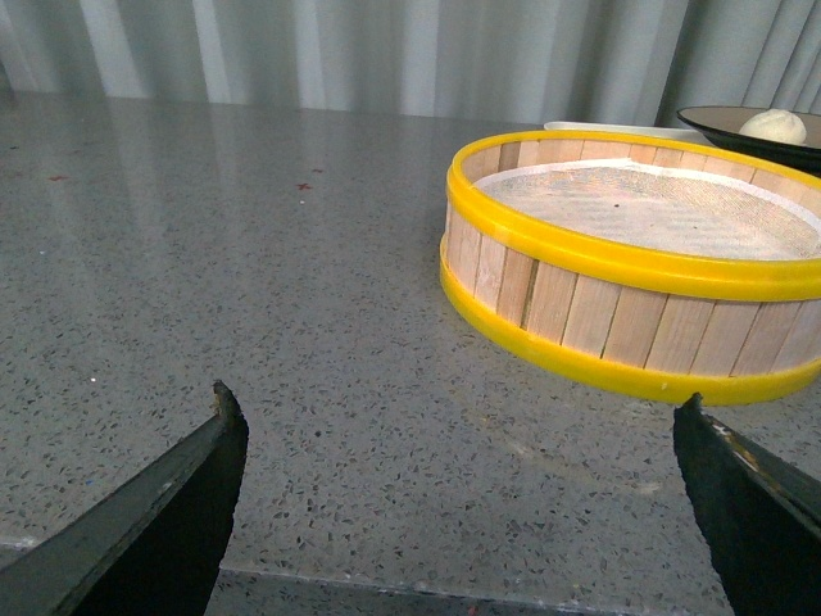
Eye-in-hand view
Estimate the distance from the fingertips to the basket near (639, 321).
roughly 136 mm
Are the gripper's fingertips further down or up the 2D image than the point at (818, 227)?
down
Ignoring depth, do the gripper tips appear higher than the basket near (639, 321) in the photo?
no
